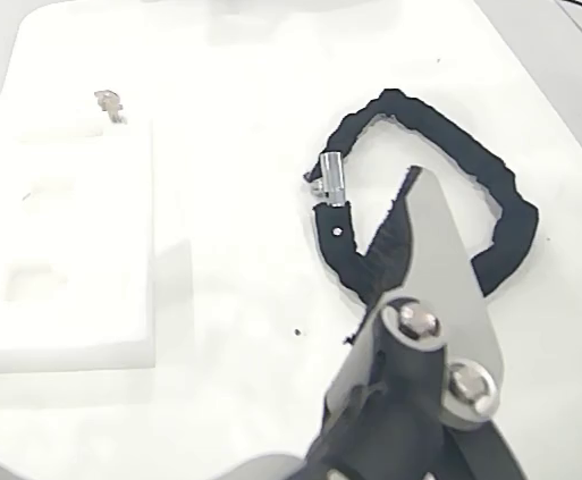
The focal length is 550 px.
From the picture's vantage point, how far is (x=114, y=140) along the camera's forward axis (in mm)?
515

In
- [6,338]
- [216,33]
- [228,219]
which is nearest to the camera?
[6,338]

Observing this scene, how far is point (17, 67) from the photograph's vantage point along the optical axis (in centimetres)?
62.9

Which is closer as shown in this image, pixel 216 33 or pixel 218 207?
pixel 218 207

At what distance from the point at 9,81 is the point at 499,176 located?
54.8cm

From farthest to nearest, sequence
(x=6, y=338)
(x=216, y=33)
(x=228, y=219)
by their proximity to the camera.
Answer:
(x=216, y=33)
(x=228, y=219)
(x=6, y=338)

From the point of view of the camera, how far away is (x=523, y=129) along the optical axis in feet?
1.959

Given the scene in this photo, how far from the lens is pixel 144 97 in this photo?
60.7cm

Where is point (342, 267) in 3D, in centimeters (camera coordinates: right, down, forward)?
(3.9, 2.1, 47.8)

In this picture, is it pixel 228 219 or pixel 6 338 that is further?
pixel 228 219

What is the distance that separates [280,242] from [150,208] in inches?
4.69

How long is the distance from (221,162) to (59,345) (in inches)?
9.68

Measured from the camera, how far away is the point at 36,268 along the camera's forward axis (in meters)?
0.438

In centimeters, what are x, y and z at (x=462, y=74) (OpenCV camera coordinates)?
(18.5, -18.1, 64.1)

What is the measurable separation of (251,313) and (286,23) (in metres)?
0.403

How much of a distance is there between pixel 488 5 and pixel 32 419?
1.744 meters

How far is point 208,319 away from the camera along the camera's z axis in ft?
1.506

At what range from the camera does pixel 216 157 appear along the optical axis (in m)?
0.559

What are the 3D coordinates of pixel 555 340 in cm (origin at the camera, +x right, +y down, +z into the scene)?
(18.7, 7.0, 47.4)

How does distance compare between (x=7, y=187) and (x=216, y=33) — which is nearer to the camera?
(x=7, y=187)

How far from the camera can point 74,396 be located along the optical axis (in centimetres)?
41.2

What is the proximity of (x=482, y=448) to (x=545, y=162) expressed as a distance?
0.524 metres

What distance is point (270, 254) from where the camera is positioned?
1.630 feet
